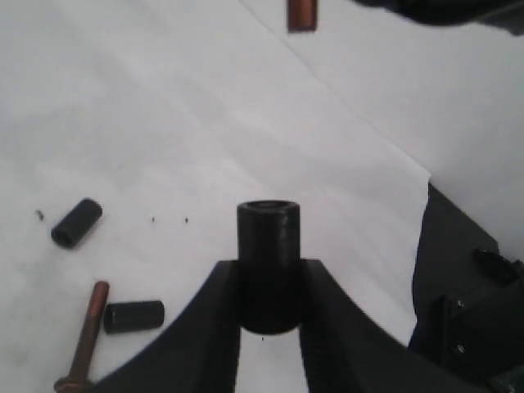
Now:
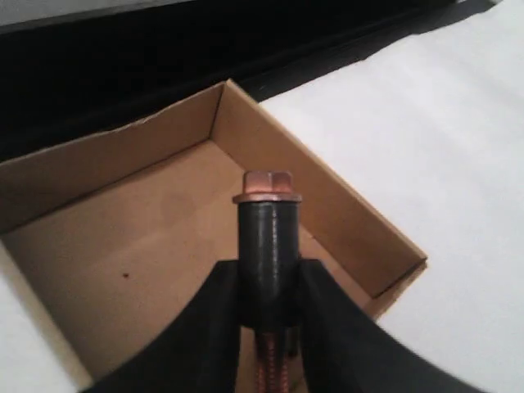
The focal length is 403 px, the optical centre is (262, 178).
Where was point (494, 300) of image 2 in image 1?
[52, 95]
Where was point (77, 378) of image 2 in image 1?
out of view
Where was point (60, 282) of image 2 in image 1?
out of view
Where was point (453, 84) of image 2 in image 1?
out of view
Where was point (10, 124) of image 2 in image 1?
out of view
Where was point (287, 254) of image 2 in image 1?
moved
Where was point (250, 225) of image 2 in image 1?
moved
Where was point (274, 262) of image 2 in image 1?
moved
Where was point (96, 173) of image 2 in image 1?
out of view
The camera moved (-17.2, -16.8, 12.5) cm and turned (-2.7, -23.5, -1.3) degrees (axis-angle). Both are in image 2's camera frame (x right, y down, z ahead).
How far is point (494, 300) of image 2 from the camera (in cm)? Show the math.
Same point in image 1: (52, 95)
Lens distortion: small
With the camera's turn undone = (52, 95) rotated by (2.7, 23.5, 1.3) degrees = (234, 83)
Disparity in x = 234 - 494 = -260 px
Pixels from centre = 234 - 262 = -28 px
Depth = (focal length * move right - pixels from centre * move ahead) / disparity = (403 * (-17.2) - (-28) * 12.5) / (-260) = (-6931.6 - (-350)) / (-260) = -6581.6 / (-260) = 25.3 cm
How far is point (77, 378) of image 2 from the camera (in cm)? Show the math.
Same point in image 1: out of view, so can't triangulate
Depth by eye: about 13.0 cm
